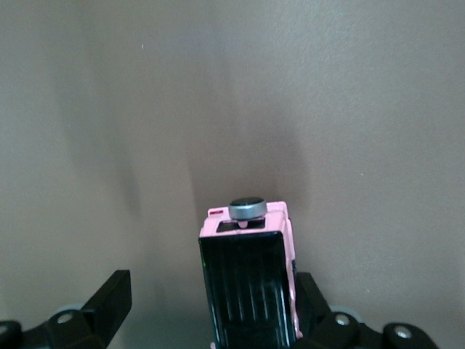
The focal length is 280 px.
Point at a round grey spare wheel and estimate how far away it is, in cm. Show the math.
Pixel: (247, 209)
Opposite edges: (229, 211), (266, 205)
Size in the image = sqrt((266 - 229)^2 + (211 - 205)^2) = 37 px
True size ≈ 2.0 cm
Distance = focal length * true size / size in the image = 280 * 2.0 / 37 = 15.1 cm
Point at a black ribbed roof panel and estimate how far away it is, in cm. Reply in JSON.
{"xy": [251, 281], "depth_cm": 13.6}
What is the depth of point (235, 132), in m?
0.177
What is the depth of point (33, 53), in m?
0.187
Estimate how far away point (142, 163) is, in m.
0.187
